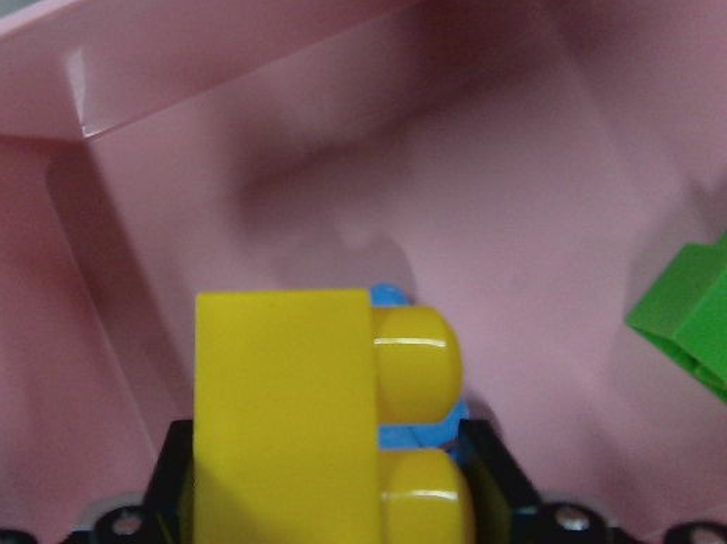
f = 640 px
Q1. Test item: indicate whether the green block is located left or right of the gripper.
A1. right

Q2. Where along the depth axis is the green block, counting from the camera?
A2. 0.213 metres

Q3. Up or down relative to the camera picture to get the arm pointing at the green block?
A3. up

